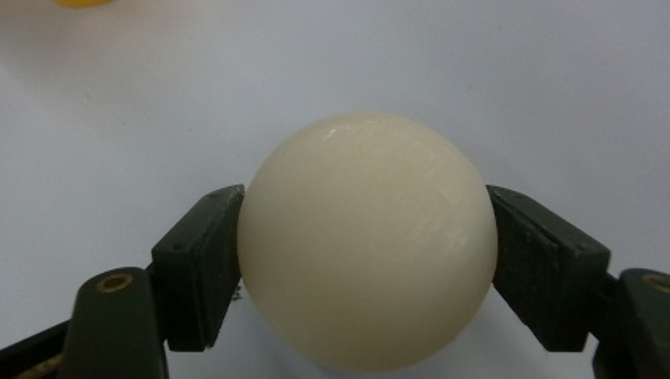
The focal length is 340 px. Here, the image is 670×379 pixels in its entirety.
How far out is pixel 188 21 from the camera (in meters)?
0.132

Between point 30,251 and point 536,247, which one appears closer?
point 536,247

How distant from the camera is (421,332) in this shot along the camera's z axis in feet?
0.237

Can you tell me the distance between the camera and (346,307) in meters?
0.071

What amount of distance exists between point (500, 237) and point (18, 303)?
0.540 ft

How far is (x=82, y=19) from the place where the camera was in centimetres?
13.5

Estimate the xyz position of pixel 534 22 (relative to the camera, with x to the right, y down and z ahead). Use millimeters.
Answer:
(73, -61, 124)

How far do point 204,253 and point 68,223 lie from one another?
96 mm

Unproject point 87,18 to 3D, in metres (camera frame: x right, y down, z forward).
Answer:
(-0.097, -0.068, 0.135)

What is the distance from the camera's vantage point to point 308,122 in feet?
0.412

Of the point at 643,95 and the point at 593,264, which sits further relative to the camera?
the point at 643,95

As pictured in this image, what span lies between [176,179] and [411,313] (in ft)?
0.319

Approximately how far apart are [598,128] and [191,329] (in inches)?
5.48

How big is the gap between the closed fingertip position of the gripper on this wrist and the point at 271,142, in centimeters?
4.2

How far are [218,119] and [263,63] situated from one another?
0.087 feet

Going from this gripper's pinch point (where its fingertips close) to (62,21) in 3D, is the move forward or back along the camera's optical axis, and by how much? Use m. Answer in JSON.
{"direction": "forward", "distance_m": 0.023}

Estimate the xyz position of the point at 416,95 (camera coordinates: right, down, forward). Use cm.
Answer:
(3.0, -3.4, 12.4)

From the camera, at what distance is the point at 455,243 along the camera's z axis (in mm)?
73

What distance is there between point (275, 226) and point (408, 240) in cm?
2.9

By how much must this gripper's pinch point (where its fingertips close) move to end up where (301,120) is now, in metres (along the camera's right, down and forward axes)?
(-0.021, -0.032, 0.013)

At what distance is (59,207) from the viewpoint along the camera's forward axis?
0.420 feet

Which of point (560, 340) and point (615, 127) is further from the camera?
point (615, 127)

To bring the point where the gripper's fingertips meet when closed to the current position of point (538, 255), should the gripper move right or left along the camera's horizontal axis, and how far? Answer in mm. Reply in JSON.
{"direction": "right", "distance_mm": 33}

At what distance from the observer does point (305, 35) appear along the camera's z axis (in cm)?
12.9

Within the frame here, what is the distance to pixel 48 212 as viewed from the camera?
12.8 centimetres
